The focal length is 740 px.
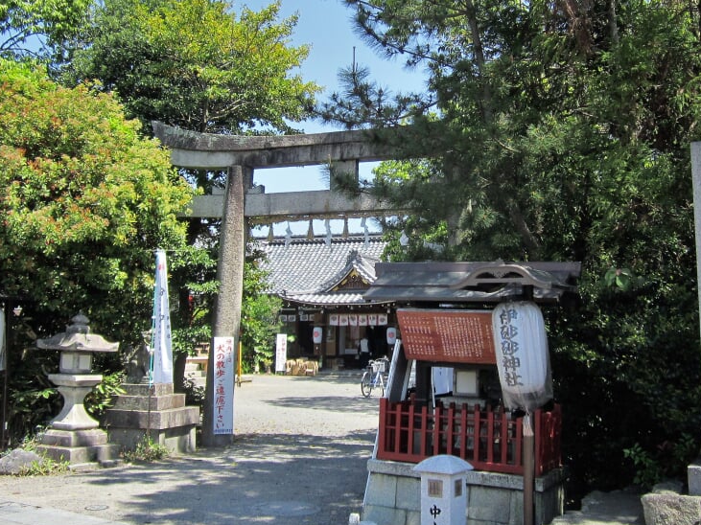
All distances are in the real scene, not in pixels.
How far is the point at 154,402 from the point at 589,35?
8.82m

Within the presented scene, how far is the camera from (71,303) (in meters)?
12.9

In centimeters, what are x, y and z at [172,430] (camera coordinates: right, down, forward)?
(-316, 298, 1306)

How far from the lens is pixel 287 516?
899 centimetres

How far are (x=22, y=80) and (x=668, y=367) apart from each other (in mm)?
11619

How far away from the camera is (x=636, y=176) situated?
817cm

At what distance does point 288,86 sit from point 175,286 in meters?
9.13

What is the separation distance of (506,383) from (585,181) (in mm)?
2987

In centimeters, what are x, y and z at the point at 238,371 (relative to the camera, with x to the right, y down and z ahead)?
(-384, 372, 2529)

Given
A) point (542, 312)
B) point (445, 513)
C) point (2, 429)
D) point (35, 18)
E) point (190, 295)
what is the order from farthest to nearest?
point (35, 18) → point (190, 295) → point (2, 429) → point (542, 312) → point (445, 513)

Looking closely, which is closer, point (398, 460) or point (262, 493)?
point (398, 460)

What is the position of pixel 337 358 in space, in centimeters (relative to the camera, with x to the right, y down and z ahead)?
(-70, 492, 3795)

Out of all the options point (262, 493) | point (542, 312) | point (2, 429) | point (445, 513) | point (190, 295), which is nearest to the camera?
point (445, 513)

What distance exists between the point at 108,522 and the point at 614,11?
28.9ft

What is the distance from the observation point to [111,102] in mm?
13670

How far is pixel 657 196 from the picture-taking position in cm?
809

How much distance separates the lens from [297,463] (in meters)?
12.7

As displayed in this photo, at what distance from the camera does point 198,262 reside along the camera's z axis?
14508 millimetres

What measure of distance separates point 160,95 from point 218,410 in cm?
956

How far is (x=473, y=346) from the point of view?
8.32m

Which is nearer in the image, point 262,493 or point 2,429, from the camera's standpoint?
point 262,493

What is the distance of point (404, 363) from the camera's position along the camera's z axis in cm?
935
